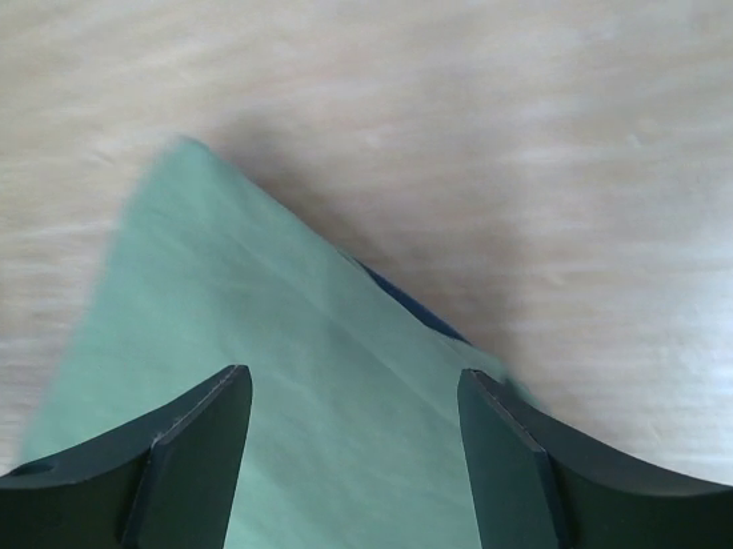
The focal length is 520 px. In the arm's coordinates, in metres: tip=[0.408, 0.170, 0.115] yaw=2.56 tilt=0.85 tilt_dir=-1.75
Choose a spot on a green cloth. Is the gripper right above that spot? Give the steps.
Green cloth: pixel (353, 543)
Going straight down, the gripper lands at: (424, 347)
Error right in the image: about -0.030 m
Error up in the image: about -0.091 m
Image right, in the arm's axes = (cos(yaw), sin(yaw)) = (cos(2.56), sin(2.56)) = (-0.836, 0.549)
Image up, in the arm's axes = (-sin(yaw), cos(yaw)) = (-0.549, -0.836)
Move = error right * image right + error up * image up = -0.030 * (-0.836, 0.549) + (-0.091) * (-0.549, -0.836) = (0.075, 0.060) m
Goal = tip + move = (0.408, 0.170) + (0.075, 0.060) = (0.483, 0.230) m
Distance to move = sqrt(0.075^2 + 0.060^2) = 0.096 m
Lined up (within 0.02 m)? 0.096 >= 0.02, so no
